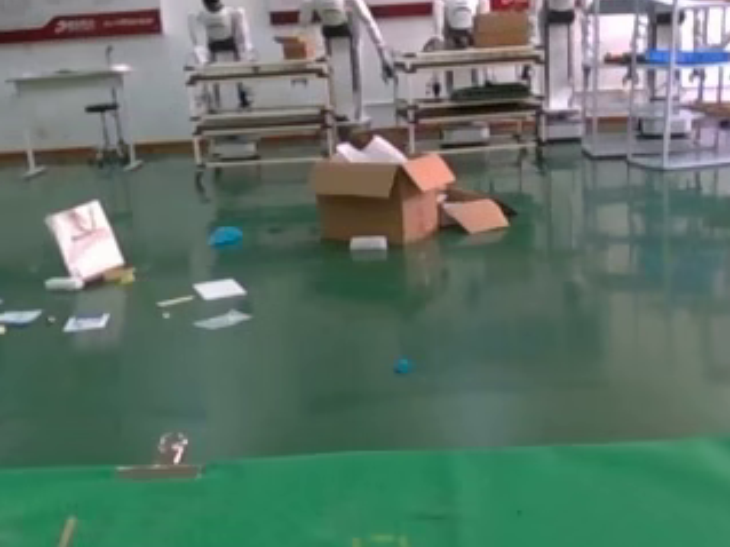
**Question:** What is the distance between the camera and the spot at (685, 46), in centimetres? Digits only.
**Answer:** 619.5

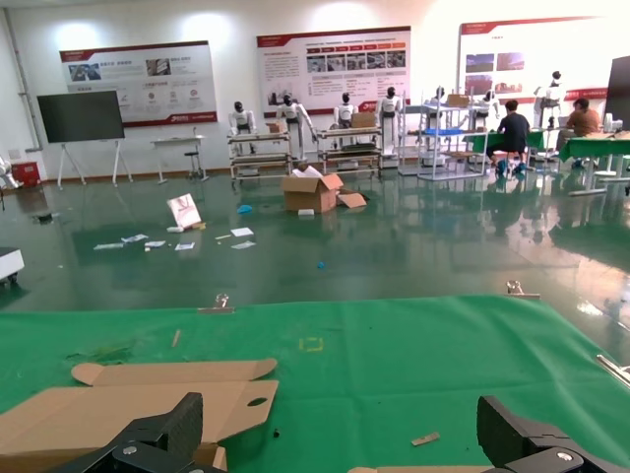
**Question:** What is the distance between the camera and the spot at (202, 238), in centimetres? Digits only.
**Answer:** 394.9

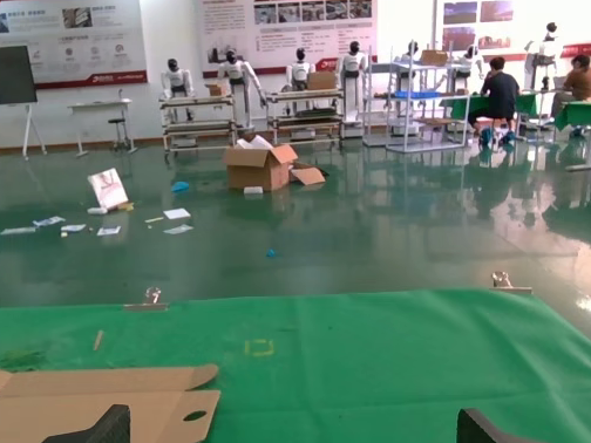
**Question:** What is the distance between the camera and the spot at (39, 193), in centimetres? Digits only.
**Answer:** 472.2

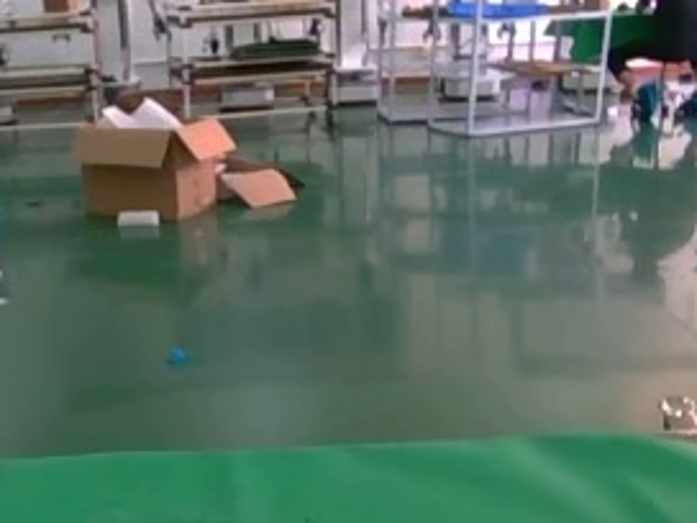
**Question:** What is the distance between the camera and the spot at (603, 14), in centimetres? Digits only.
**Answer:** 605.7

